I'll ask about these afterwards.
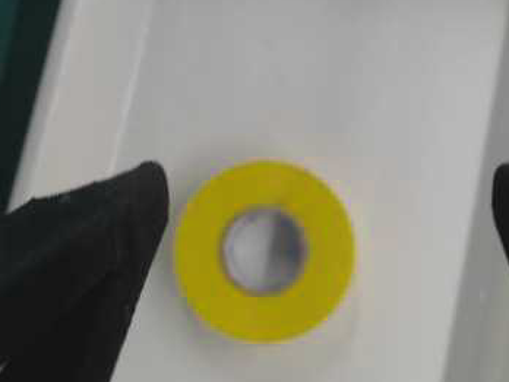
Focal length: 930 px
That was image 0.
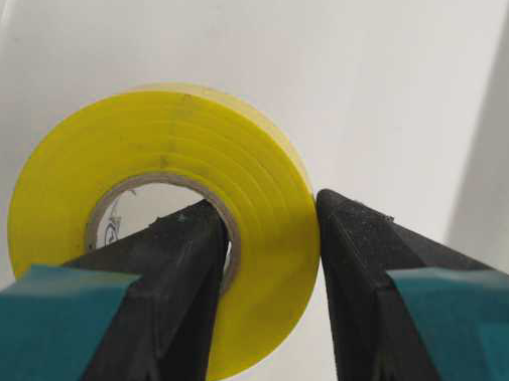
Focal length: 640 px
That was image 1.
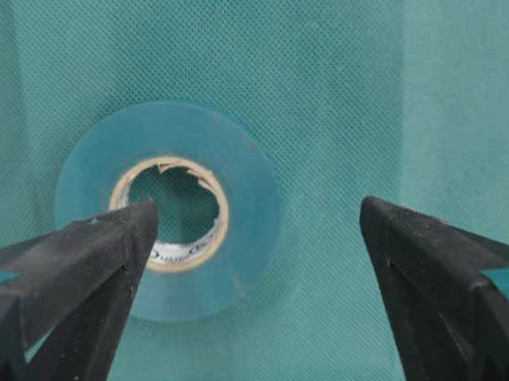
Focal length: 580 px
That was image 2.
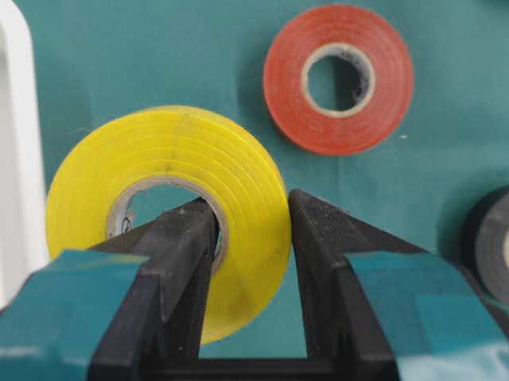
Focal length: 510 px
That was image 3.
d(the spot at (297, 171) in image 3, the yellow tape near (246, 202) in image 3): 5.5 inches
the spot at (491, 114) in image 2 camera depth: 7.7 inches
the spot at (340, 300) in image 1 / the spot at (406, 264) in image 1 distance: 1.3 inches
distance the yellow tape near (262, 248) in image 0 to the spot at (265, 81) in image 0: 3.0 inches
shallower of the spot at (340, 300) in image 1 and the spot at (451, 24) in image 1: The spot at (340, 300) in image 1
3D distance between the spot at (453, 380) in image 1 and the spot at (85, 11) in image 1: 7.7 inches
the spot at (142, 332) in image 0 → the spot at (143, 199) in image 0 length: 10.4 inches
